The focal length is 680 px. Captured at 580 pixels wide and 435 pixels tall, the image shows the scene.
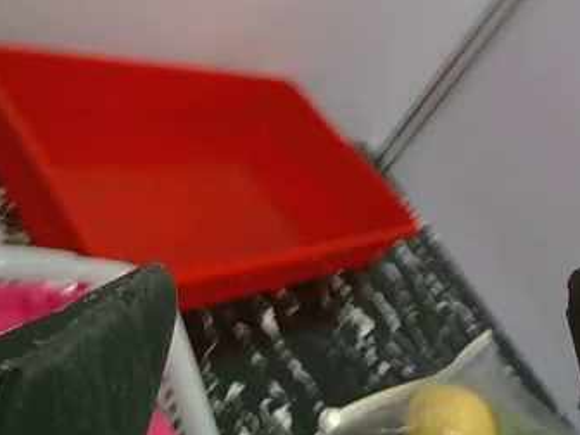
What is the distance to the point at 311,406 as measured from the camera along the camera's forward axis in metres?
0.615

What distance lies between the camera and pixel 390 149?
1118mm

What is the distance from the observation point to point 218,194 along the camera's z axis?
0.779m

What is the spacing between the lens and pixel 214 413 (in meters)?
0.559

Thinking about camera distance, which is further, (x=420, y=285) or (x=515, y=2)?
(x=515, y=2)

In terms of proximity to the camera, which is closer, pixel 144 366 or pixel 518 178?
pixel 144 366

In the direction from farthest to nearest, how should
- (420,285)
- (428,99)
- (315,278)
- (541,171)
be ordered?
(428,99)
(541,171)
(420,285)
(315,278)

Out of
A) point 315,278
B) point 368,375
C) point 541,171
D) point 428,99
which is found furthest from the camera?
point 428,99

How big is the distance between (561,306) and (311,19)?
0.514 meters

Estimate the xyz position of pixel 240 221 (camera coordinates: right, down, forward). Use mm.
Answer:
(-53, 4, 763)

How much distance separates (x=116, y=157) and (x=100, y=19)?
0.153 metres

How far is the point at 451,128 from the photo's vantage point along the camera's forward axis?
104.1 cm

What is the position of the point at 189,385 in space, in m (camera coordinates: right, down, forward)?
(-0.061, 0.103, 0.429)

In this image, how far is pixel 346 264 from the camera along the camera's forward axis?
2.535 ft

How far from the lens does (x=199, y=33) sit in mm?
815

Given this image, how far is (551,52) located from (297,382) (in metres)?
0.604

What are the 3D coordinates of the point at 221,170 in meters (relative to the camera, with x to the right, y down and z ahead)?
(-0.079, -0.057, 0.819)

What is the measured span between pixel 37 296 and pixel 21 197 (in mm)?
174

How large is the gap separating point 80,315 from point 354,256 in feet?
2.148

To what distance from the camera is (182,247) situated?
2.245 feet

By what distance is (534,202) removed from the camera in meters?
0.929

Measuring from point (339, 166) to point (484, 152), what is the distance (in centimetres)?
26.3
